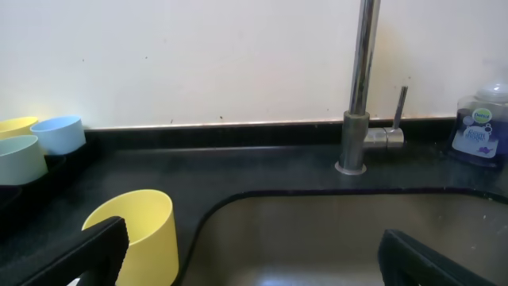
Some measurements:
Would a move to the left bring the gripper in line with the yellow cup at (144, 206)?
yes
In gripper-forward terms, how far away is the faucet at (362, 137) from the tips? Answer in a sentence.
In the gripper's forward direction, the gap from the tips to the faucet at (362, 137) measures 27.9 centimetres.
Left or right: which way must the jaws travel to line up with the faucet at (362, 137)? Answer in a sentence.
To bring the tool in line with the faucet at (362, 137), nudge it right.
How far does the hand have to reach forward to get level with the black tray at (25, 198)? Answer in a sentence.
Depth-wise, along the approach, the black tray at (25, 198) lies in front of the fingers by 19.5 centimetres.
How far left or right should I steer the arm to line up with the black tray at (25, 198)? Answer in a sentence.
The left/right gap between the gripper fingers and the black tray at (25, 198) measures 31.2 centimetres to the left.
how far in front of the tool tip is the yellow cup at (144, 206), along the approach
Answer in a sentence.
The approach-axis offset between the TCP and the yellow cup at (144, 206) is 12.7 centimetres.
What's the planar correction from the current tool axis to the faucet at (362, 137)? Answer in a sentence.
The sideways and vertical offset from the gripper's axis to the faucet at (362, 137) is 15.9 centimetres to the right and 10.1 centimetres down.
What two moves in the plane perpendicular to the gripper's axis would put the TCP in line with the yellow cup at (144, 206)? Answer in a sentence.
In the gripper frame, pointing the fingers straight at the yellow cup at (144, 206) calls for a shift of 11.3 centimetres to the left and 10.5 centimetres down.
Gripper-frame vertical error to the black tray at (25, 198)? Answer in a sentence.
For the arm to point straight at the black tray at (25, 198), its up/down shift in the gripper's frame is 15.5 centimetres down.
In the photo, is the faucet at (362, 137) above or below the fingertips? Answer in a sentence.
The faucet at (362, 137) appears above the fingertips in the photo.
